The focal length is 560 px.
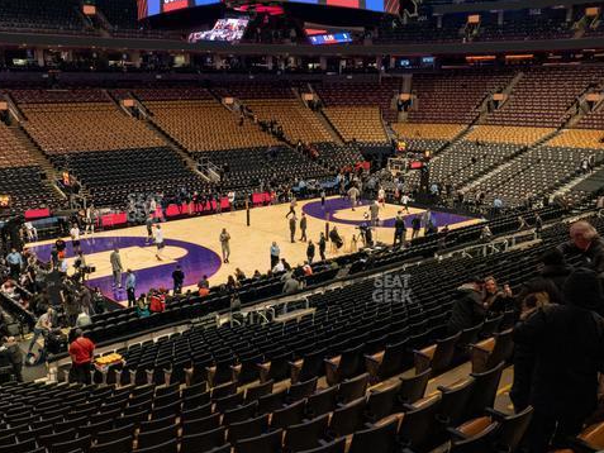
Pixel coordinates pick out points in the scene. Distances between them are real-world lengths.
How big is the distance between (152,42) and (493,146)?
26117mm

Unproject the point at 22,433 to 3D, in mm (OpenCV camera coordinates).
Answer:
(-3327, 2462, 6515)

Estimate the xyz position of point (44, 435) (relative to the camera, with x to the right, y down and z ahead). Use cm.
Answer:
(-290, 237, 620)

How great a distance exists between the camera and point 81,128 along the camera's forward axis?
123ft

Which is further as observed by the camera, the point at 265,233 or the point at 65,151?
the point at 65,151

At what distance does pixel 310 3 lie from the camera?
2345 centimetres

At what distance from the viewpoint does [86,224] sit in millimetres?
28510

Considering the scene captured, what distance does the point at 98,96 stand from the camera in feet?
137

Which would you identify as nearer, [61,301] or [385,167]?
[61,301]

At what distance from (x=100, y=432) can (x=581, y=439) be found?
4.75 metres

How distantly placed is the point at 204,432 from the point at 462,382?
2485 millimetres

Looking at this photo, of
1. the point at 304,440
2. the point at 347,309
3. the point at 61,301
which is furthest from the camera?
the point at 61,301

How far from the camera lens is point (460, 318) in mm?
8066

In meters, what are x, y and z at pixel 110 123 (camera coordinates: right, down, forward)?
(-13.48, -7.28, 39.16)

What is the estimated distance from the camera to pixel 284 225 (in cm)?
2932

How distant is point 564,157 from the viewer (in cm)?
3773

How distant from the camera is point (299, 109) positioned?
165 feet

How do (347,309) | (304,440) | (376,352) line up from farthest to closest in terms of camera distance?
(347,309) > (376,352) > (304,440)

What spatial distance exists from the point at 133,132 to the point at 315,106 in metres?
18.6

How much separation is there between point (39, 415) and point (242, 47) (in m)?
41.1

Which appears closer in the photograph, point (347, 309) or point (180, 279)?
point (347, 309)

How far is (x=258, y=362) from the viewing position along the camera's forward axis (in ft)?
29.5

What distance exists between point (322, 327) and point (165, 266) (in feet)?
43.2
